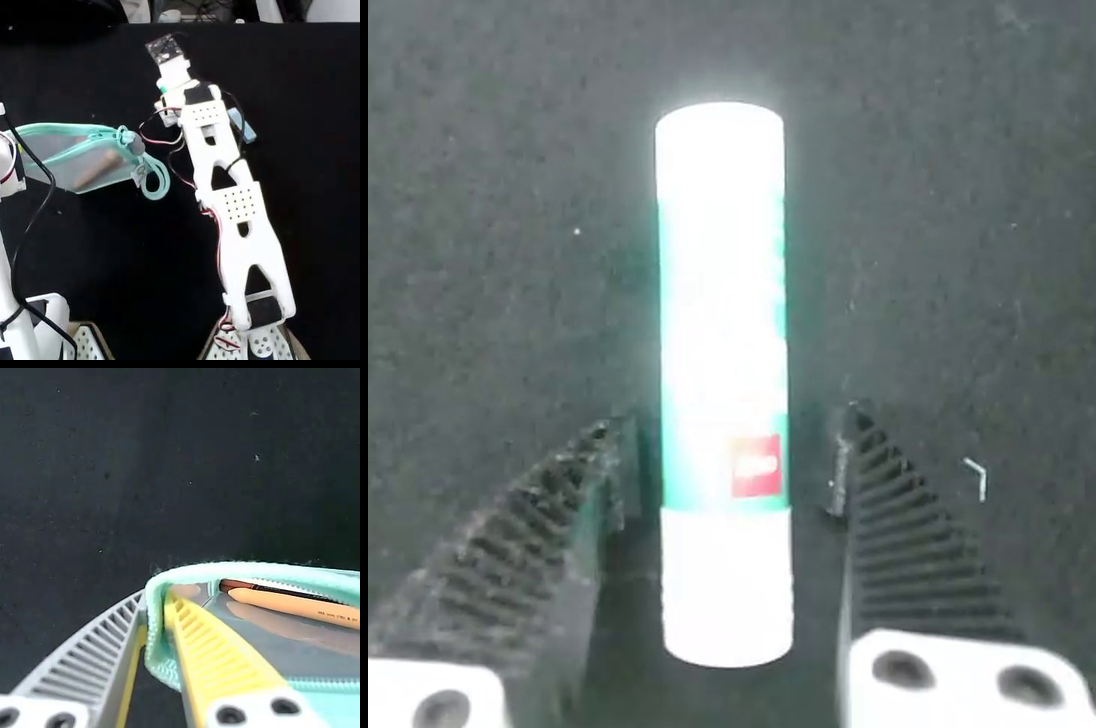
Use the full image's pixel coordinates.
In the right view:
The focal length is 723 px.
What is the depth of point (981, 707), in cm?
7.1
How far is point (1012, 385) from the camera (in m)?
0.13
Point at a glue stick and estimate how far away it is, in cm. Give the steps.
Position in the image: (723, 369)
Edges: (717, 103), (728, 665)
Size in pixels = sqrt((728 - 717)^2 + (665 - 103)^2) = 562 px
Physical size: about 8.7 cm
Distance = focal length * physical size / size in pixels = 723 * 8.7 / 562 = 11.2 cm
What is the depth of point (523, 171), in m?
0.13
